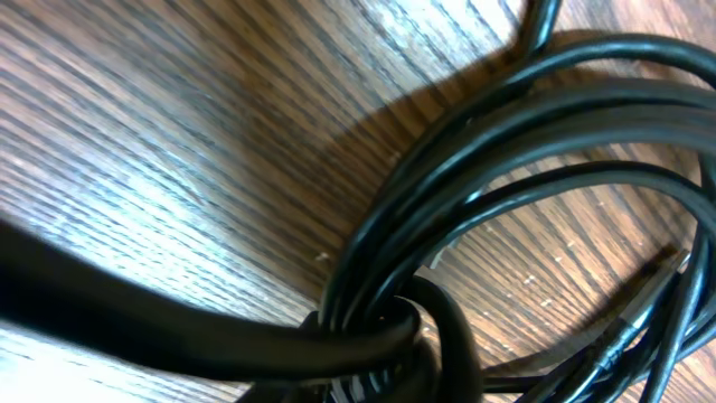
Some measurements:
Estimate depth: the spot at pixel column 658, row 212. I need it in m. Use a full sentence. Relative to the camera, the spot at pixel column 658, row 212 sits at a depth of 0.104 meters.
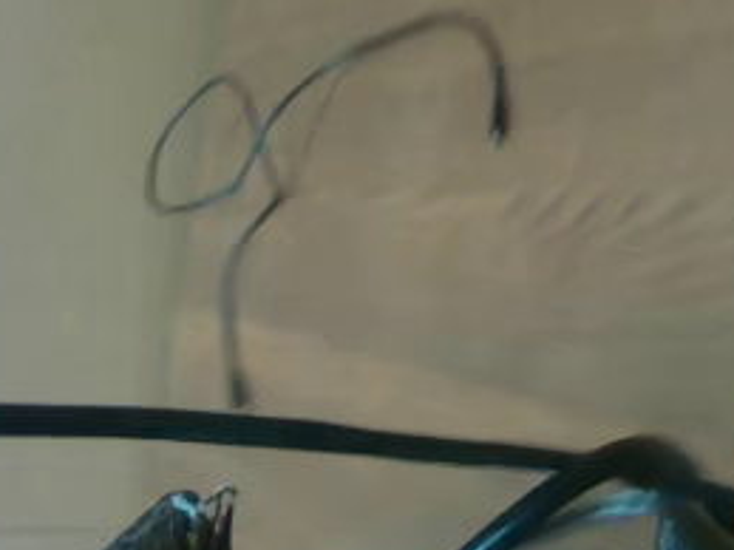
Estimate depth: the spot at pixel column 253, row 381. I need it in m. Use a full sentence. Relative to the camera, the spot at pixel column 253, row 381 sits at a depth of 0.803 meters.
